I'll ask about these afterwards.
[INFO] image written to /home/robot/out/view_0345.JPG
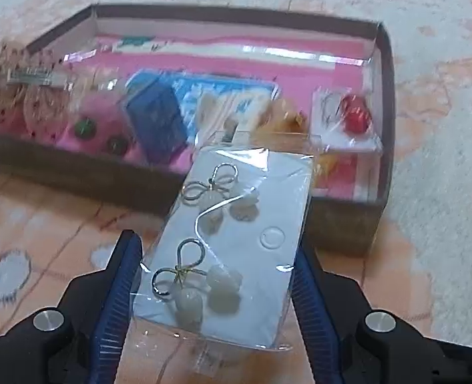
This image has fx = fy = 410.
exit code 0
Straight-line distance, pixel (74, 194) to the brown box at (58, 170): eighteen millimetres.
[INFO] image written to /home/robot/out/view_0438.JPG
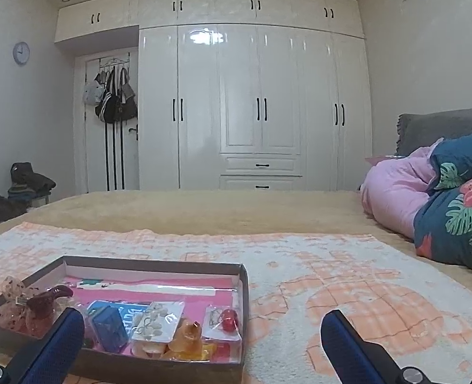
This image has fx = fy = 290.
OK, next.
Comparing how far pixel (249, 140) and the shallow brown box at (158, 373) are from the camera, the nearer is the shallow brown box at (158, 373).
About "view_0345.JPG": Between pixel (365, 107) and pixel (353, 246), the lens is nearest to pixel (353, 246).
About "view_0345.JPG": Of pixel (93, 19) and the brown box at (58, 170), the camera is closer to the brown box at (58, 170).
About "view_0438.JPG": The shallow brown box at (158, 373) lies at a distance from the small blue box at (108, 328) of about seventy-four millimetres.
